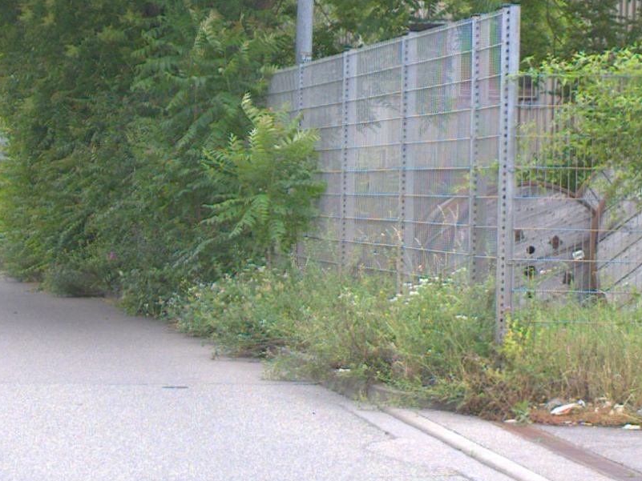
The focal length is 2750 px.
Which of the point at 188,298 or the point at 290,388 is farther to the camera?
the point at 188,298

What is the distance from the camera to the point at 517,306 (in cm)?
1814

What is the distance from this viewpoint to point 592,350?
17862 millimetres

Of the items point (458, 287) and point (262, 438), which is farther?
point (458, 287)

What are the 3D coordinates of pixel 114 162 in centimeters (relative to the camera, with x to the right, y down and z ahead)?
(-267, -101, 3544)

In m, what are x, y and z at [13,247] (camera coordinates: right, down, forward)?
(-5.32, 0.12, 47.29)

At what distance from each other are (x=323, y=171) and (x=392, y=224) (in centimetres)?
290

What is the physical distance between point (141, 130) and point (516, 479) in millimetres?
17758

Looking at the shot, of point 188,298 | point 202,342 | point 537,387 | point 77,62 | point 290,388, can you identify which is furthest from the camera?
point 77,62

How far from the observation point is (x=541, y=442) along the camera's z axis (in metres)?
16.8

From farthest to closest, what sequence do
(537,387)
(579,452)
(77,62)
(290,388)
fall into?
(77,62), (290,388), (537,387), (579,452)

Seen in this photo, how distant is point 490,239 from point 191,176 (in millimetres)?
9978

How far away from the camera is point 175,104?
3331 cm

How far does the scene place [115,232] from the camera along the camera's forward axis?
35.1m

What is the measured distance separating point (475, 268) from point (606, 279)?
6.93 ft

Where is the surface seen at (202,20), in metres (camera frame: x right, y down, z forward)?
(-1.53, -2.83, 35.53)

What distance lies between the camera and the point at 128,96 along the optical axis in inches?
1419

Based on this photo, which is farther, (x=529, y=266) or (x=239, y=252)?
(x=239, y=252)

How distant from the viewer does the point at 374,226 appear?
23.7 meters

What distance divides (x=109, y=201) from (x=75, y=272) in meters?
1.79

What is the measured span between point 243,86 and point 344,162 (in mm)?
3275

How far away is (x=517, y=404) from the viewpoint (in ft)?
58.6

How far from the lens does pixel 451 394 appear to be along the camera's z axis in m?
18.1
